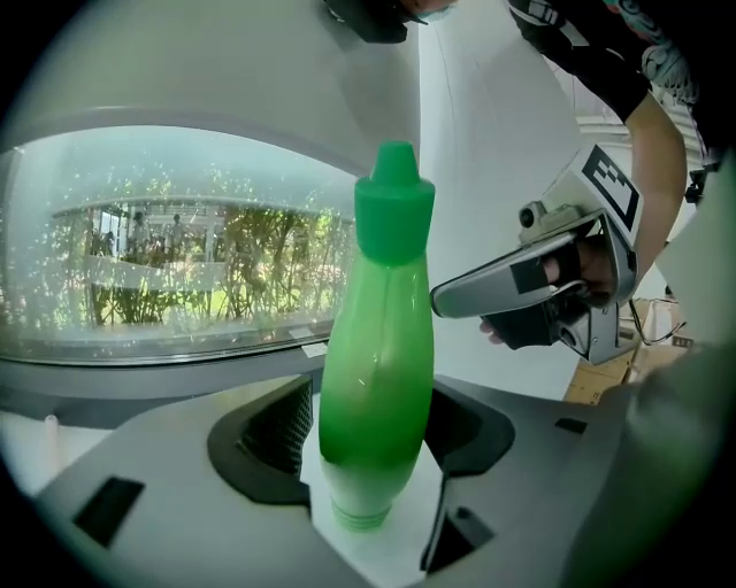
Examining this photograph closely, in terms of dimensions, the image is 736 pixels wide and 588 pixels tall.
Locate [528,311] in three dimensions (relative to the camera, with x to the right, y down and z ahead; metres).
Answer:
(0.118, 0.014, 0.100)

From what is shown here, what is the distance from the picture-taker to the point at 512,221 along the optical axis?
0.232 m

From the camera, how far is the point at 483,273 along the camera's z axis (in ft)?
0.311

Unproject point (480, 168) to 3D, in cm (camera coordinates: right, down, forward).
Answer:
(20.9, -23.2, 24.7)

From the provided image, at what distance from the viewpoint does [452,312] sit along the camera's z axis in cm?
11.3

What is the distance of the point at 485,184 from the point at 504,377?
353 millimetres

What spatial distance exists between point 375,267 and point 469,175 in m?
0.352

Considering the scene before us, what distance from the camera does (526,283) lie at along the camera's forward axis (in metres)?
0.080

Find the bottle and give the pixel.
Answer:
[378, 380]

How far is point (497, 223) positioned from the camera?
250 mm

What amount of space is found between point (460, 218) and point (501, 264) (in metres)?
0.260

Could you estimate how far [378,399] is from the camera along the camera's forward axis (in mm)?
54

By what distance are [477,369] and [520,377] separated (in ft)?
0.261

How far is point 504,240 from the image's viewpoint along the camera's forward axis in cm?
24.8

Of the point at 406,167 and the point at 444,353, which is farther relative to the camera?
the point at 444,353

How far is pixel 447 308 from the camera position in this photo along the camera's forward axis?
0.377 ft

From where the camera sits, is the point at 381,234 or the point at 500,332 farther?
the point at 500,332

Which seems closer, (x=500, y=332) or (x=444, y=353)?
(x=500, y=332)
